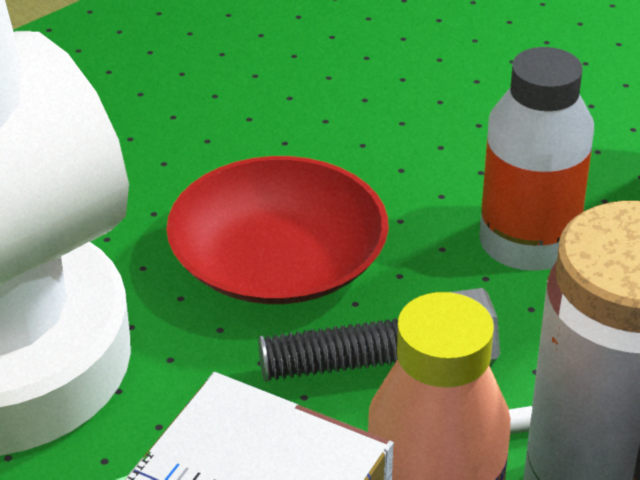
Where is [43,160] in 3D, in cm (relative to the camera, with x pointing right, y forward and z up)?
(-10.3, 59.6, 3.0)

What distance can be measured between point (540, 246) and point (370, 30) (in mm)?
213

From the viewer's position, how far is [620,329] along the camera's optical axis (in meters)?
0.53

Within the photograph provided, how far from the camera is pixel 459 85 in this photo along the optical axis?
845mm

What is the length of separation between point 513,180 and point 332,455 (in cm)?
29.6

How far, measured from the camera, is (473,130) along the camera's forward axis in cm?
81.5

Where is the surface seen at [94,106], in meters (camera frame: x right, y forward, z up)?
(-0.086, 0.609, 0.051)

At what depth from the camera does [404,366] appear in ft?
1.66

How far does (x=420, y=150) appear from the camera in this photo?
80.2 cm

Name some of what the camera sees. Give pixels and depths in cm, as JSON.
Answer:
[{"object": "bottle", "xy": [443, 394], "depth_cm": 50.5}]

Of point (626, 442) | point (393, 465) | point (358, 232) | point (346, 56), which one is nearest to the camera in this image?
point (393, 465)

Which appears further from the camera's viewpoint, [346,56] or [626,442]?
[346,56]

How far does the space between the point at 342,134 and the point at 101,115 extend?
224 millimetres

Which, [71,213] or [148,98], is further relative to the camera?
[148,98]

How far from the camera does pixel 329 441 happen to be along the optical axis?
1.432 feet

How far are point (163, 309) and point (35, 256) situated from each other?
0.11 m

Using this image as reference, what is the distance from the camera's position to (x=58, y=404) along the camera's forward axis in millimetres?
639

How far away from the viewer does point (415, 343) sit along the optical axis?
1.633 feet
